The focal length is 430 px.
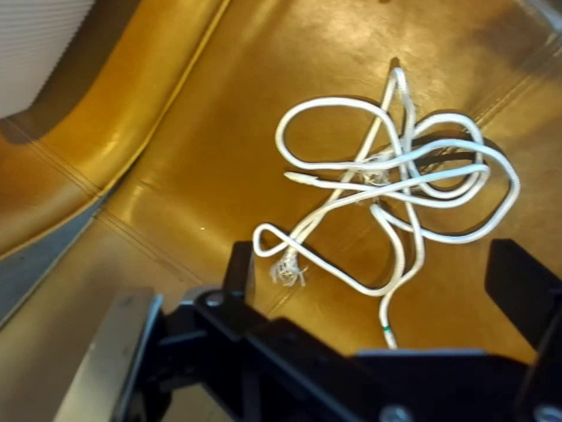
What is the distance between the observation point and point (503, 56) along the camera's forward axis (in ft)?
1.055

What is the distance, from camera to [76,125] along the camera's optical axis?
0.420 m

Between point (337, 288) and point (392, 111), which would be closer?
point (392, 111)

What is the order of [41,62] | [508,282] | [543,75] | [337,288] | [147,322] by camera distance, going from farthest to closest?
1. [337,288]
2. [41,62]
3. [543,75]
4. [508,282]
5. [147,322]

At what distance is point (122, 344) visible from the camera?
0.324 feet

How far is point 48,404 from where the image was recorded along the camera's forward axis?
34.3cm

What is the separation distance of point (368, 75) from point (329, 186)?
0.102 m

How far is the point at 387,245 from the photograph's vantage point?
1.337ft

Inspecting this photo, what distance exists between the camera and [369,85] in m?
0.353

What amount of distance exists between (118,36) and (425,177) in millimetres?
295

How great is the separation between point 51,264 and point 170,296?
0.374ft

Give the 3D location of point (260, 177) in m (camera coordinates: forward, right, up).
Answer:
(0.411, -0.019, 0.032)

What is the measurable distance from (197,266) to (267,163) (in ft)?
0.454

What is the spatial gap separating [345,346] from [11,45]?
0.406m

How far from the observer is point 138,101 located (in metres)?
0.403

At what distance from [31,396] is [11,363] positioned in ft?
0.099

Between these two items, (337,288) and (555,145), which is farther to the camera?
(337,288)

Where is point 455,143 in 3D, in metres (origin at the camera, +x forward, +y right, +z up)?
(0.351, 0.144, 0.056)

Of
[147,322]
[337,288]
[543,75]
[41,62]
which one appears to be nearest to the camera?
[147,322]

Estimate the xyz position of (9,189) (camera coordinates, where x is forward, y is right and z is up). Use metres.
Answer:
(0.393, -0.243, 0.019)

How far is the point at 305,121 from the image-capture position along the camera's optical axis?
1.237ft

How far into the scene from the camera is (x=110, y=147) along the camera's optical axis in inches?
16.57

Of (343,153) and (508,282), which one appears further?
(343,153)
